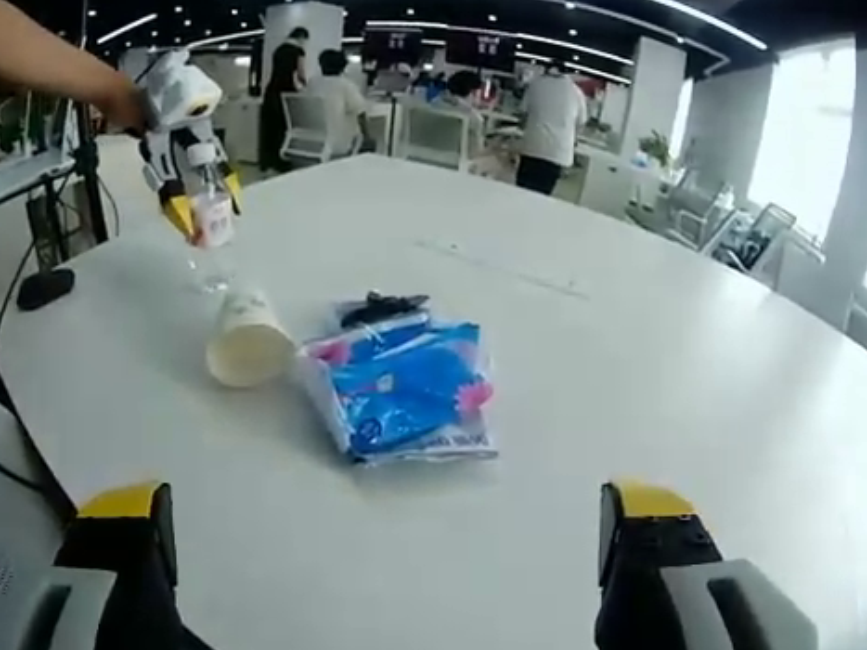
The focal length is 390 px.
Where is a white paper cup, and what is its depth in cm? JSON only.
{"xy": [247, 342], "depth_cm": 30.6}
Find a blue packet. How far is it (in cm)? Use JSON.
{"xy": [400, 387], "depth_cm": 29.1}
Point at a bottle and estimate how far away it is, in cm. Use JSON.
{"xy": [212, 225], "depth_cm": 39.5}
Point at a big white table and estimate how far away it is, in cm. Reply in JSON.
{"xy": [678, 348], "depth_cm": 44.0}
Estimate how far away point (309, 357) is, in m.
0.30
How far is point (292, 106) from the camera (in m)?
2.56
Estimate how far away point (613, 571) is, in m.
0.07
